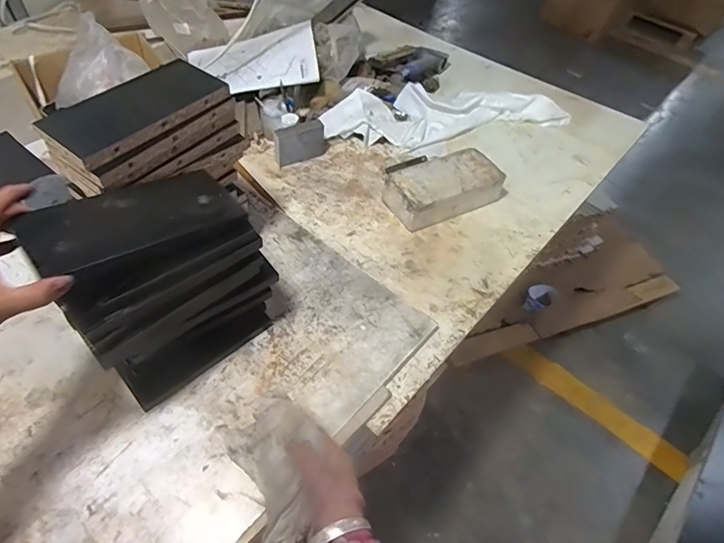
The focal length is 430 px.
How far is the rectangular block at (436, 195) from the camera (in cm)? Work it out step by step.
Edge pixels: (386, 206), (496, 166)
Actual size ≈ 21.9 cm
Apparent size = √((496 − 386)² + (206 − 166)²) = 117 px
Distance from the camera = focal length × actual size ÷ apparent size = 430 × 21.9 ÷ 117 = 80.5 cm
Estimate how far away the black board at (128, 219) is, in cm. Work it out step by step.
Edge pixels: (27, 256), (235, 199)
Actual size ≈ 21.5 cm
Apparent size = √((235 − 27)² + (256 − 199)²) = 216 px
Distance from the camera = focal length × actual size ÷ apparent size = 430 × 21.5 ÷ 216 = 42.8 cm
